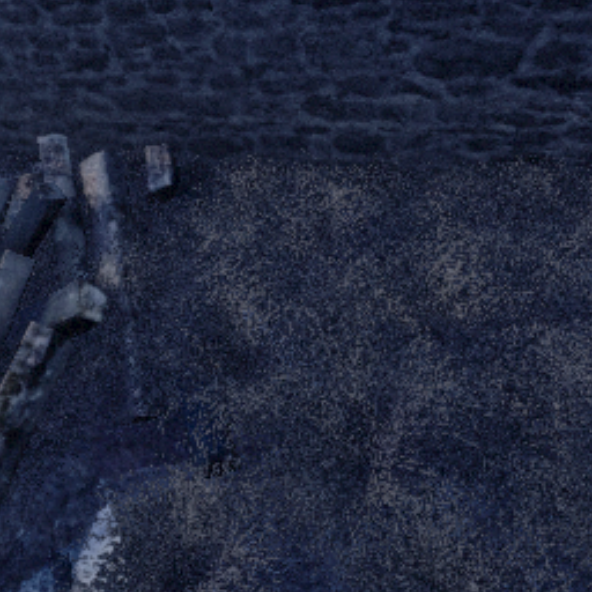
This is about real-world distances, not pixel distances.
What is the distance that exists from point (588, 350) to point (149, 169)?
3.07 meters

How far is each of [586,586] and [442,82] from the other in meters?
2.63

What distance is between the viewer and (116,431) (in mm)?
4590

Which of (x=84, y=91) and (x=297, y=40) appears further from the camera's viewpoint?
(x=84, y=91)

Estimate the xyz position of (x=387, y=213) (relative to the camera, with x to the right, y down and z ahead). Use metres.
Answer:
(0.57, -0.57, 4.92)

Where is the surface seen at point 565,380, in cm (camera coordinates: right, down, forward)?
(130, 38, 397)

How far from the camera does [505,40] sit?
160 inches

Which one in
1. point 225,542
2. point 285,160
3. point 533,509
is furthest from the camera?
point 285,160

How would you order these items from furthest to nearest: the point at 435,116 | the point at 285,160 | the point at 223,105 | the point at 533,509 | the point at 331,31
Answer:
the point at 285,160 > the point at 223,105 > the point at 435,116 > the point at 331,31 > the point at 533,509

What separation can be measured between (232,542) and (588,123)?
3028mm

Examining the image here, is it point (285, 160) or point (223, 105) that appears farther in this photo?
point (285, 160)

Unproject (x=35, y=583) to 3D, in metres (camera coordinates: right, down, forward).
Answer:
(-1.41, 1.51, 4.07)

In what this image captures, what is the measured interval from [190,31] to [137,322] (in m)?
1.88

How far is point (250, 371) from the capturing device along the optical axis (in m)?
4.29

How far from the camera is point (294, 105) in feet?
15.7

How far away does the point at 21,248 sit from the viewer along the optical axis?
4.86 metres

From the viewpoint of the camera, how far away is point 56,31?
4.68m

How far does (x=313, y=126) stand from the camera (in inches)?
193

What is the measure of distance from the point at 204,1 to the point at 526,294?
8.25 feet

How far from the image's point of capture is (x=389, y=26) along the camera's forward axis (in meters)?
4.12

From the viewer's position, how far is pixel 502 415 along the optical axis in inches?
161

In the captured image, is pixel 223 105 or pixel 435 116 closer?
pixel 435 116

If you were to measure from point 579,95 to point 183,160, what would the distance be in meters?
2.68
